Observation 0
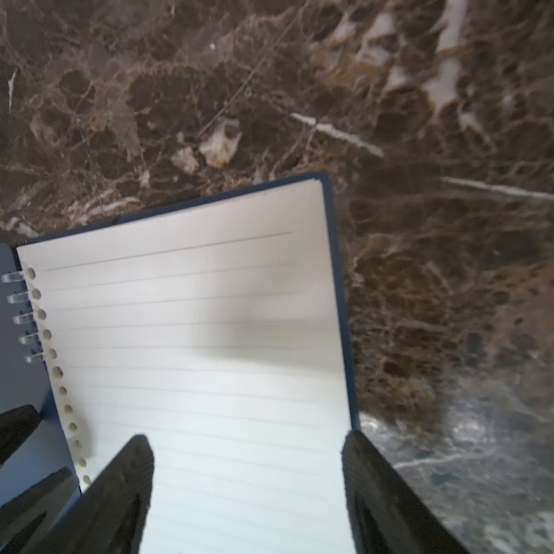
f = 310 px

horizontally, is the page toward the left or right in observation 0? left
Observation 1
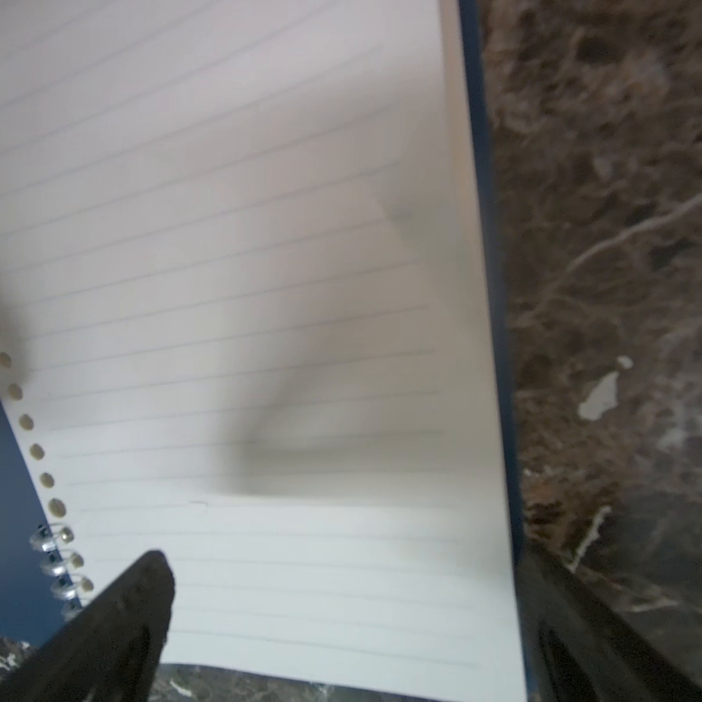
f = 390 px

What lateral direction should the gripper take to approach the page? left
